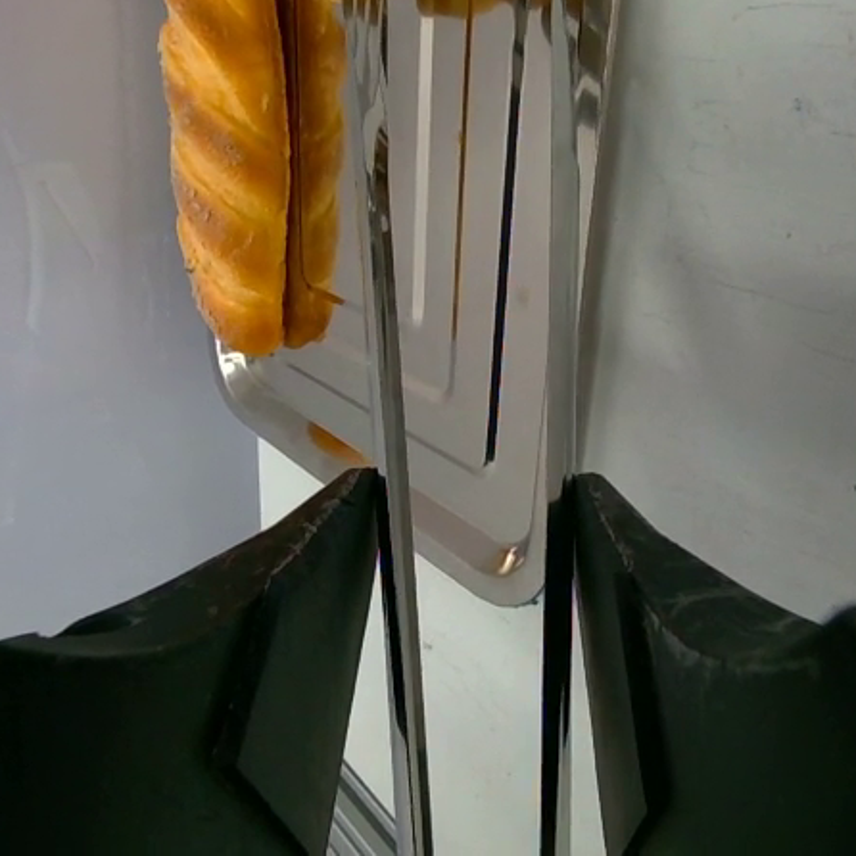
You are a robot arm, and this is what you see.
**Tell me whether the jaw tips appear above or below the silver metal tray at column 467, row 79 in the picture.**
Below.

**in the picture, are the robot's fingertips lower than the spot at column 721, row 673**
No.

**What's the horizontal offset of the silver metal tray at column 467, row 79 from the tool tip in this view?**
Left by 0.7 centimetres.

